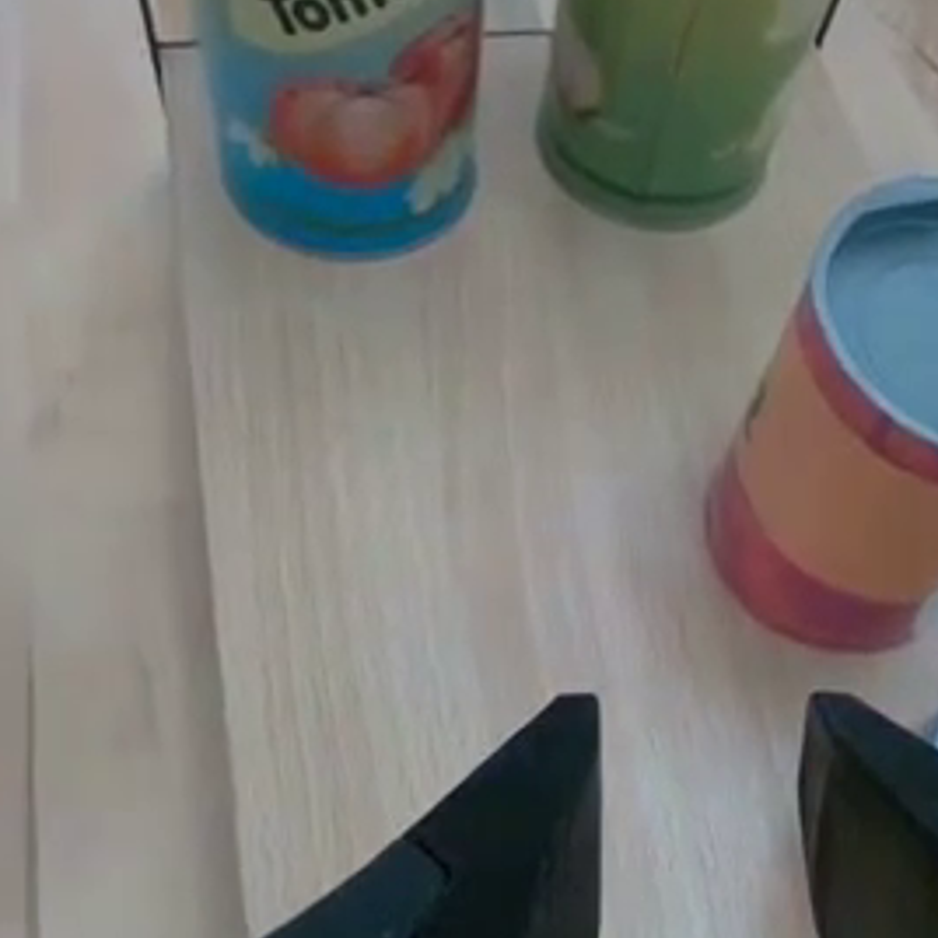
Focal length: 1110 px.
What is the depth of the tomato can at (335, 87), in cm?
25.3
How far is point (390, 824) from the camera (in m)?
0.227
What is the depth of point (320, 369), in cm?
27.4
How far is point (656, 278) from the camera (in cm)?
30.4
